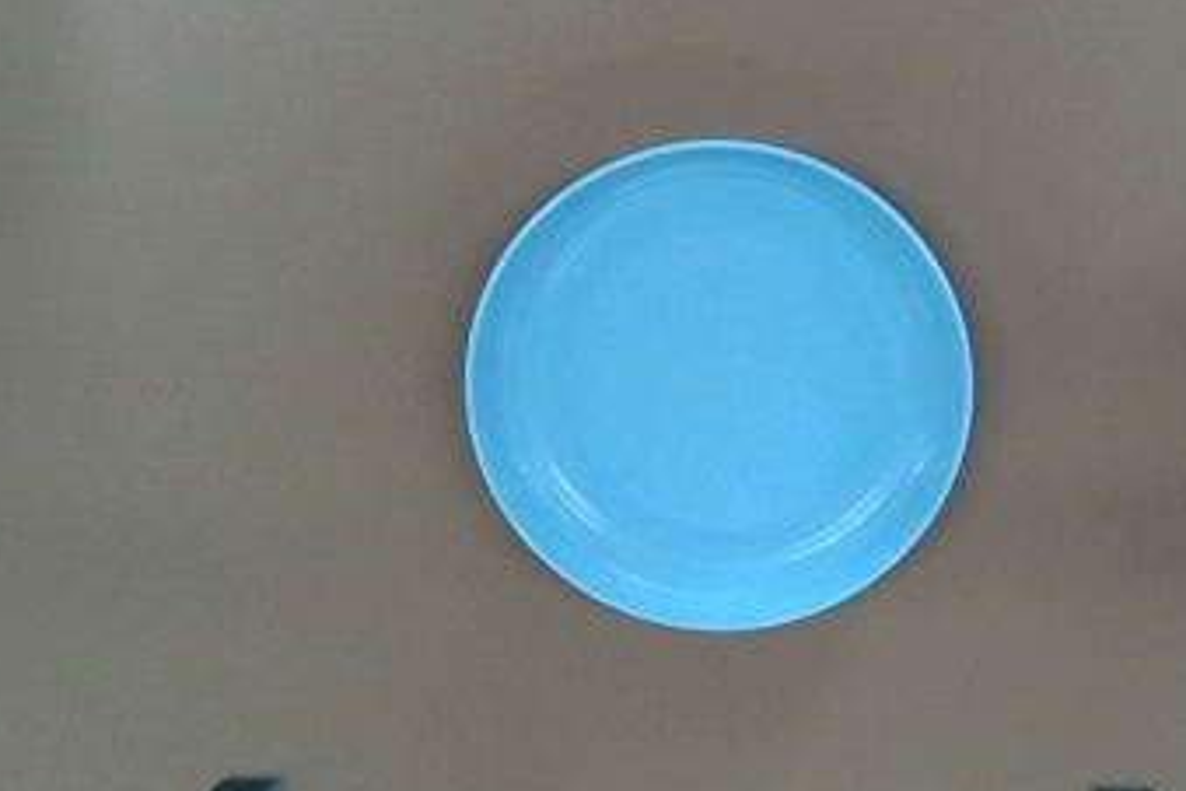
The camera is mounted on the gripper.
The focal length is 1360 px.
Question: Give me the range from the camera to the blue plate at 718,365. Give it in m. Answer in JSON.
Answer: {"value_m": 0.547}

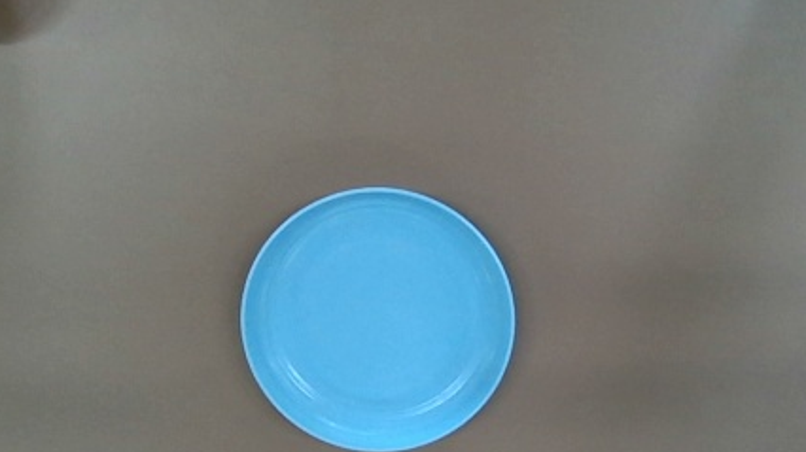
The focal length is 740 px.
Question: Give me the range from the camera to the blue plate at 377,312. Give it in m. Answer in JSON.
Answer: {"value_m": 0.548}

